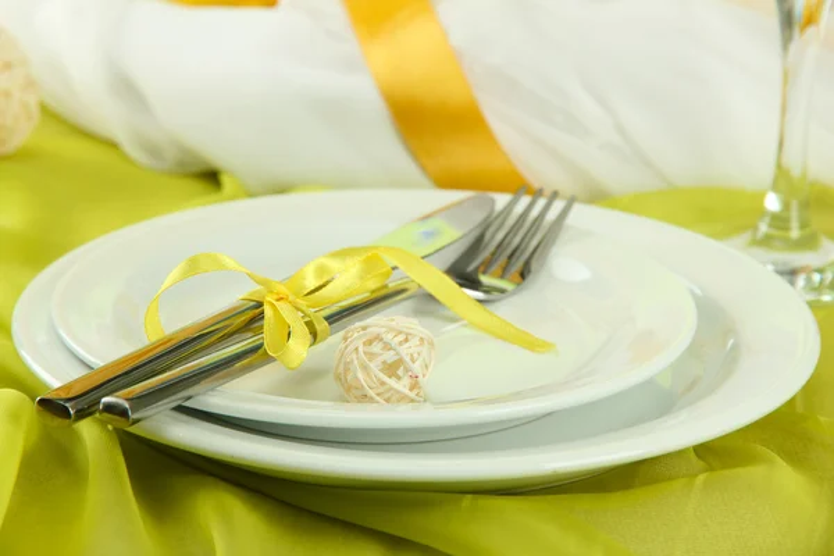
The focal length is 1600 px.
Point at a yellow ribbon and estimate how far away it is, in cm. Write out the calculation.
Position in the image: (334, 289)
Opposite edges: (159, 292), (551, 345)
Size in pixels = √((551 - 159)² + (345 - 292)²) = 396 px
Physical size ≈ 13.1 cm
Depth = focal length × physical size / size in pixels = 1600 × 13.1 / 396 = 52.9 cm
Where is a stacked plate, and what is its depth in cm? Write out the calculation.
Position in the image: (487, 396)
Opposite edges: (14, 330), (815, 363)
Size in pixels = √((815 - 14)² + (363 - 330)²) = 802 px
Physical size ≈ 25.9 cm
Depth = focal length × physical size / size in pixels = 1600 × 25.9 / 802 = 51.7 cm
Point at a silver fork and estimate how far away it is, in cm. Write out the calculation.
Position in the image: (470, 270)
Opposite edges: (99, 416), (570, 207)
Size in pixels = √((570 - 99)² + (416 - 207)²) = 515 px
Physical size ≈ 18.8 cm
Depth = focal length × physical size / size in pixels = 1600 × 18.8 / 515 = 58.4 cm
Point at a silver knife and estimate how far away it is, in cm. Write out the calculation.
Position in the image: (248, 316)
Opposite edges: (39, 412), (494, 207)
Size in pixels = √((494 - 39)² + (412 - 207)²) = 499 px
Physical size ≈ 15.5 cm
Depth = focal length × physical size / size in pixels = 1600 × 15.5 / 499 = 49.7 cm
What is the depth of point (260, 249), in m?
0.628
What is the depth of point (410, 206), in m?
0.663
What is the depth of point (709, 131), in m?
0.774
